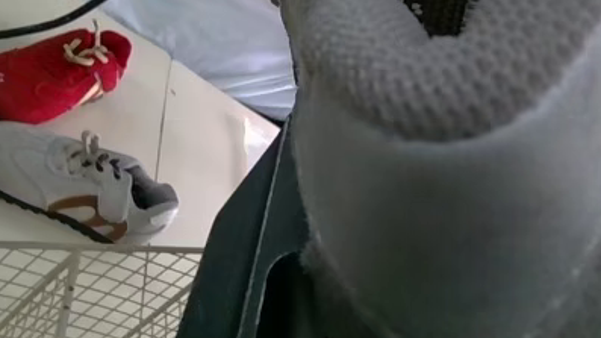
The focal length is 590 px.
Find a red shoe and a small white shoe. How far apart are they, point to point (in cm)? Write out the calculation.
Red shoe: pixel (28, 85), depth ≈ 50.1 cm
Small white shoe: pixel (93, 188), depth ≈ 47.0 cm
Difference in the image plane ≈ 10.8 cm
Depth difference = 50.1 - 47.0 = 3.1 cm
Distance = sqrt(difference in the image plane^2 + depth difference^2) = sqrt(10.8^2 + 3.1^2) = 11.2 cm
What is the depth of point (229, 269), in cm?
6.4
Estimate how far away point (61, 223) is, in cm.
48.5
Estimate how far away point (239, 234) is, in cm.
6.8
